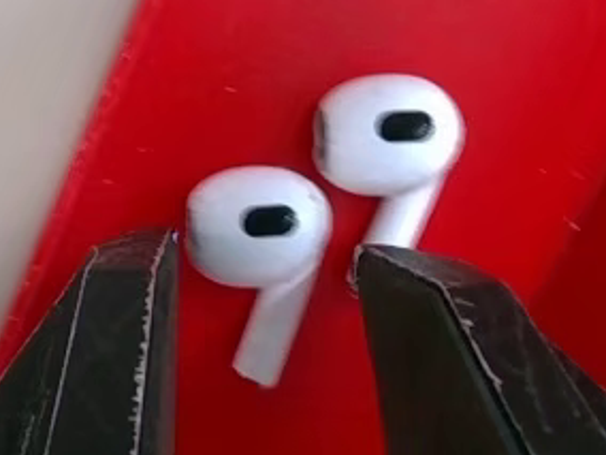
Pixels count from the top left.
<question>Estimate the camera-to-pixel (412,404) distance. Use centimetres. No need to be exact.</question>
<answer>8 centimeters</answer>
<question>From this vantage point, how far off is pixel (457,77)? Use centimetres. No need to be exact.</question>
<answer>11 centimeters</answer>
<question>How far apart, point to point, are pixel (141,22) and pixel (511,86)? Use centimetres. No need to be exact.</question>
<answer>5 centimeters</answer>
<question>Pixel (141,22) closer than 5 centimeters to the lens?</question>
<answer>no</answer>
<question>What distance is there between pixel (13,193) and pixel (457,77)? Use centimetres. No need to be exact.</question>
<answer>6 centimeters</answer>
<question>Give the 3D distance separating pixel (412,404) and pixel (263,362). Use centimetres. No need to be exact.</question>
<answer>4 centimeters</answer>
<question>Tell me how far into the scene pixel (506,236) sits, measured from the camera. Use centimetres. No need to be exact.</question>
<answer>12 centimeters</answer>
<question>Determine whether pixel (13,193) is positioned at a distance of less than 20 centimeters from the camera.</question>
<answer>yes</answer>
